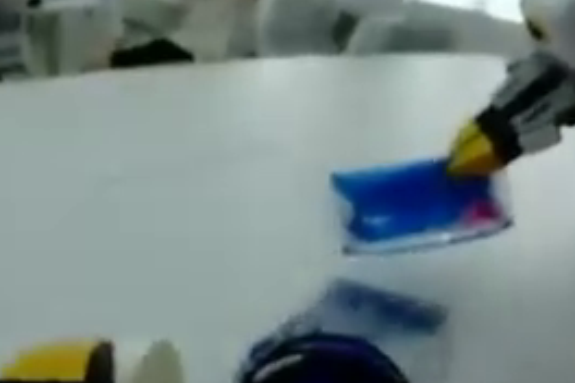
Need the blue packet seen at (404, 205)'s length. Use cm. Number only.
13.1
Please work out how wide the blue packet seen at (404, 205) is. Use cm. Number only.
7.1
